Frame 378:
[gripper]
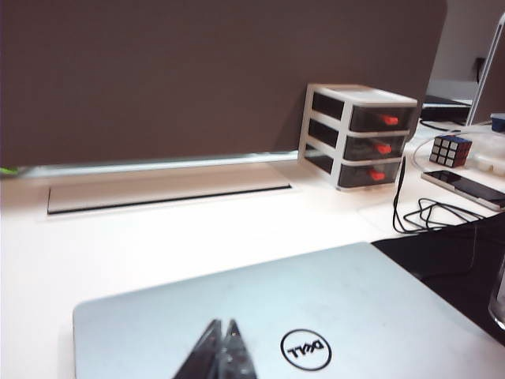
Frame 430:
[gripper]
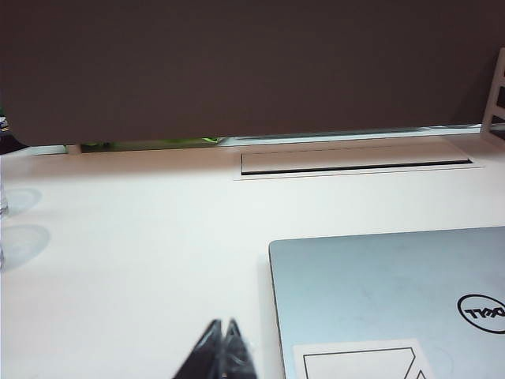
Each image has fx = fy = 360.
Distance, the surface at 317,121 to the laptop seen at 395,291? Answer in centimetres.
Measured in 3D, the distance from the surface at 317,121 to the laptop seen at 395,291 is 42.5 cm.

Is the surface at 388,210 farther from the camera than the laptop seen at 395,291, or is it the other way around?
Between the laptop seen at 395,291 and the surface at 388,210, the one that lies farther from the camera is the surface at 388,210.

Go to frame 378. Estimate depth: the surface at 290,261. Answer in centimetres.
Looking through the camera, the surface at 290,261 is about 38.6 cm away.

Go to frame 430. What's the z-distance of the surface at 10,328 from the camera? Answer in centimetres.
Along the camera's viewing axis, the surface at 10,328 is 30.6 cm out.

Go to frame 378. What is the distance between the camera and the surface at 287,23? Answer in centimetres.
In camera coordinates, the surface at 287,23 has a depth of 61.8 cm.

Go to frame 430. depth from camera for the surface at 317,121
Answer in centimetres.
The surface at 317,121 appears at a camera distance of 66.9 cm.

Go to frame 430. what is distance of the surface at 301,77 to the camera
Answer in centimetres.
The surface at 301,77 is at a depth of 62.5 cm.

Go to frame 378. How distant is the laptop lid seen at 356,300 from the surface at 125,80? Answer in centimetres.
The straight-line distance between the surface at 125,80 and the laptop lid seen at 356,300 is 45.9 cm.

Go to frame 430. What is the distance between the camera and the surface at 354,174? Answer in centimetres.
The distance between the lens and the surface at 354,174 is 55.4 cm.

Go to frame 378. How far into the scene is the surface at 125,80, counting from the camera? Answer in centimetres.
The surface at 125,80 is at a depth of 55.7 cm.

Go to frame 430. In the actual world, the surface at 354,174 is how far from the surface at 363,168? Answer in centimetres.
distance from the surface at 354,174 to the surface at 363,168 is roughly 3.0 cm

